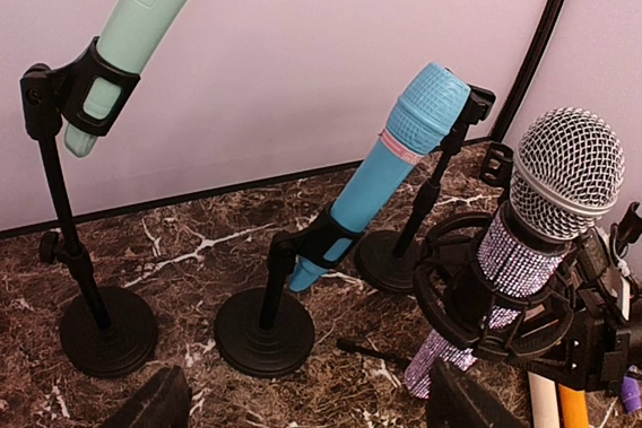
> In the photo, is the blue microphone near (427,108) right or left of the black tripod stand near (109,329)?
right
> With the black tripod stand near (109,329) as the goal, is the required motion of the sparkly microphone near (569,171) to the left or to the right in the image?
left
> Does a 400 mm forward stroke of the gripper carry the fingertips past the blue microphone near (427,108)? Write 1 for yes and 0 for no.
1
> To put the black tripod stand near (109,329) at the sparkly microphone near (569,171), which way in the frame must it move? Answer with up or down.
up
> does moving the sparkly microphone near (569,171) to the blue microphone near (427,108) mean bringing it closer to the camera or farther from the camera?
farther
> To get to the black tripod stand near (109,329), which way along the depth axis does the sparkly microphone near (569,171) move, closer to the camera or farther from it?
farther
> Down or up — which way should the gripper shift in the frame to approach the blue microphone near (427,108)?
up
